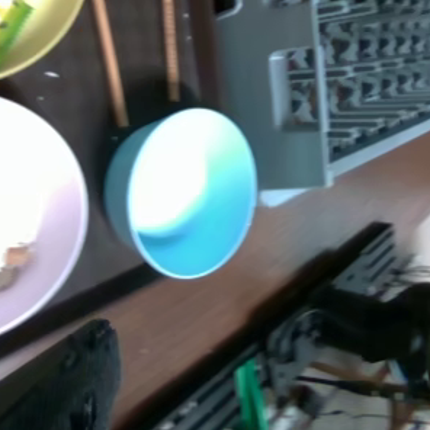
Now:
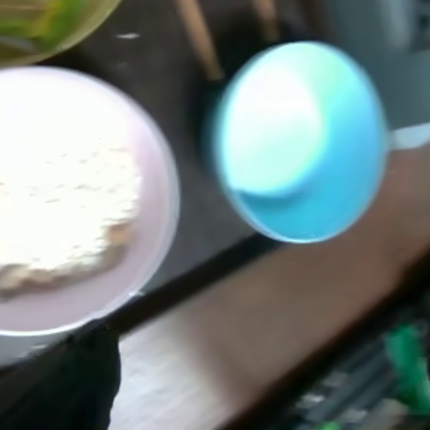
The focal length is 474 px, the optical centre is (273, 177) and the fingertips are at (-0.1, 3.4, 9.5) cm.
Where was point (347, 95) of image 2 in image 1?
[232, 157]
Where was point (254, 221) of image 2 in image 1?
[145, 254]
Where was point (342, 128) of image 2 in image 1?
[224, 184]
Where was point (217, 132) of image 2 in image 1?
[123, 172]
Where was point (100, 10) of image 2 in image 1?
[35, 49]
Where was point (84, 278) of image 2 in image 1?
out of view
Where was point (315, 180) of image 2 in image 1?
[198, 225]
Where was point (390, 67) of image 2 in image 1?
[264, 139]
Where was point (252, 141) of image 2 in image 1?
[148, 184]
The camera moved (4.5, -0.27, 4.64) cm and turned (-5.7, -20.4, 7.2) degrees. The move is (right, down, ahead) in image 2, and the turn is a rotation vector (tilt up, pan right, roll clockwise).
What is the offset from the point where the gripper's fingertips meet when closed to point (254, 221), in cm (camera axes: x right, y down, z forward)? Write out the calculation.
In image 1: (145, 254)
Lens distortion: small
Without the rotation = (145, 254) rotated by (5.7, 20.4, -7.2) degrees = (324, 209)
Shift in x = 324 - 254 = 70 px
Pixels from centre = 324 - 273 = 51 px
Depth = (focal length * move right - pixels from centre * move ahead) / shift = (474 * 4.5 - 51 * 4.64) / 70 = (2133 - 236.64) / 70 = 1896.36 / 70 = 27.1 cm
Right of the camera = (x - centre x) * depth / focal length = (254 - 273) * 27.1 / 474 = -1.1 cm
Down from the camera = (y - centre y) * depth / focal length = (221 - 177) * 27.1 / 474 = 2.5 cm
From the fingertips = (right, down, depth) - fingertips = (-1.1, 2.5, 27.1) - (-0.1, 3.4, 9.5) = (-1.0, -0.9, 17.6) cm
Between the fingers? no
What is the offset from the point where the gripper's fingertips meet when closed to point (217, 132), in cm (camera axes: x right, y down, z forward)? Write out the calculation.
In image 1: (123, 172)
Lens distortion: small
Without the rotation = (123, 172) rotated by (5.7, 20.4, -7.2) degrees = (294, 133)
Shift in x = 294 - 217 = 77 px
Pixels from centre = 294 - 273 = 21 px
Depth = (focal length * move right - pixels from centre * move ahead) / shift = (474 * 4.5 - 21 * 4.64) / 77 = (2133 - 97.44) / 77 = 2035.56 / 77 = 26.4 cm
Right of the camera = (x - centre x) * depth / focal length = (217 - 273) * 26.4 / 474 = -3.1 cm
Down from the camera = (y - centre y) * depth / focal length = (132 - 177) * 26.4 / 474 = -2.5 cm
From the fingertips = (right, down, depth) - fingertips = (-3.1, -2.5, 26.4) - (-0.1, 3.4, 9.5) = (-3.0, -5.9, 16.9) cm
Between the fingers? no
